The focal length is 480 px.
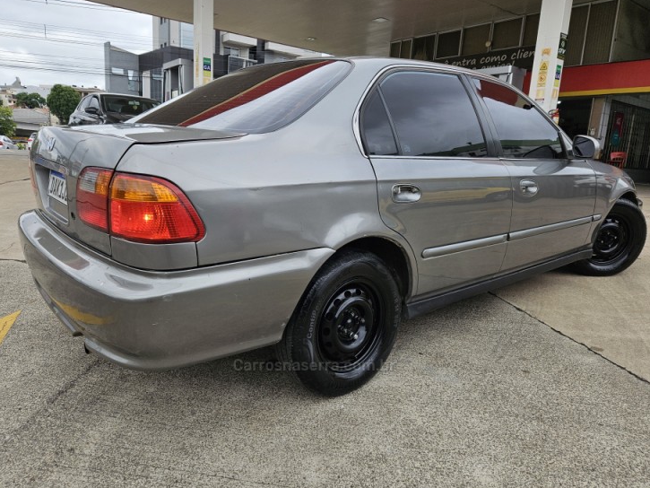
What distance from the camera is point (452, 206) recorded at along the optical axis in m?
2.53

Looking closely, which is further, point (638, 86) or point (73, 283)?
point (638, 86)

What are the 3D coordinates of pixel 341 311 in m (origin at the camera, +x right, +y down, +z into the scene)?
(0.07, 0.31, 2.18)

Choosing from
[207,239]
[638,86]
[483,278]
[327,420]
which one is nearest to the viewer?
[207,239]

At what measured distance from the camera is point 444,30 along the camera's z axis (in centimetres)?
1785

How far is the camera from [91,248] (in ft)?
6.05

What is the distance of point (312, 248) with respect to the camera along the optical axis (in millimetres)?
1938

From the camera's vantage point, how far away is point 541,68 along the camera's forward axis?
365 inches

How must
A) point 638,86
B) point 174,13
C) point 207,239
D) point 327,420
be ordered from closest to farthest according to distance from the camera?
point 207,239
point 327,420
point 638,86
point 174,13

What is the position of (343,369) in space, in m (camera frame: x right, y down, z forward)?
(0.09, 0.60, 2.28)

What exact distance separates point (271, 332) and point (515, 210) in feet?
5.94

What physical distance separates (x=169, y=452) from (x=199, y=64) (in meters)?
11.6

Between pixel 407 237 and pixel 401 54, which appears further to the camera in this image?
pixel 401 54

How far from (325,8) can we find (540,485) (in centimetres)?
1567

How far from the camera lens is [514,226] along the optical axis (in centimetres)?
298

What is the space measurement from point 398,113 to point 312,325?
116 cm

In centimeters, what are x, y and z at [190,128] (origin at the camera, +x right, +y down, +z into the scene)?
(-59, -50, 208)

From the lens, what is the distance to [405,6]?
14.7m

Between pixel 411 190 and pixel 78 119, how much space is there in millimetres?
8890

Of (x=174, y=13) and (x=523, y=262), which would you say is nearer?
(x=523, y=262)

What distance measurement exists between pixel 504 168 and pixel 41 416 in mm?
2701

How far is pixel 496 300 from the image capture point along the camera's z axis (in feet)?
12.1

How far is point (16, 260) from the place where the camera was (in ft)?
13.5
